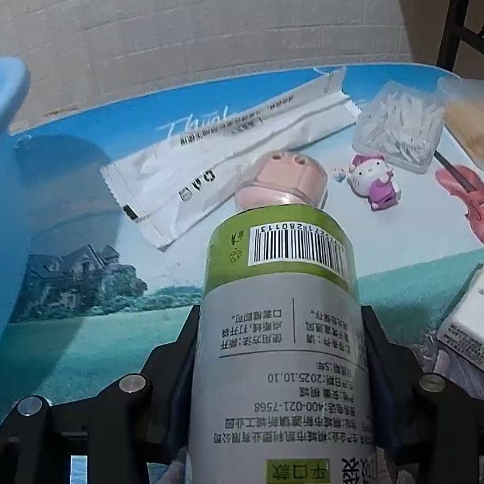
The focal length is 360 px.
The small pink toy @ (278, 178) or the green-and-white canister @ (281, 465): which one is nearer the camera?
The green-and-white canister, it seems.

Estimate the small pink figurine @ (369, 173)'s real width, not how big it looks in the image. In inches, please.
Looks like 1.0 in.

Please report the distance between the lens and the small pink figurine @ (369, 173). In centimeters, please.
Roughly 19.2 cm from the viewpoint.

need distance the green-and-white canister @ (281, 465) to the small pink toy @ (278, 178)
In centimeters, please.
My estimate is 13.2 cm.

